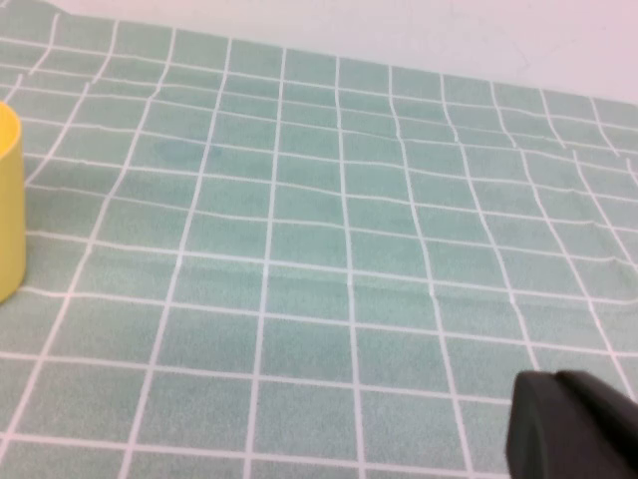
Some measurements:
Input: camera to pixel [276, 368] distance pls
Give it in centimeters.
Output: Roughly 28.9 cm from the viewpoint.
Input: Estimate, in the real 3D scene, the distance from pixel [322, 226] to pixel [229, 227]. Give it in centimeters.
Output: Best guess: 5.8 cm.
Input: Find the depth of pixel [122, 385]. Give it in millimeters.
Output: Roughly 268 mm from the viewpoint.
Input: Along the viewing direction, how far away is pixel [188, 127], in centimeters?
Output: It's 43.8 cm away.
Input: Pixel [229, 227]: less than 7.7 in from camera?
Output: No.
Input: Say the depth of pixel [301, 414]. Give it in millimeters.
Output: Looks like 272 mm.
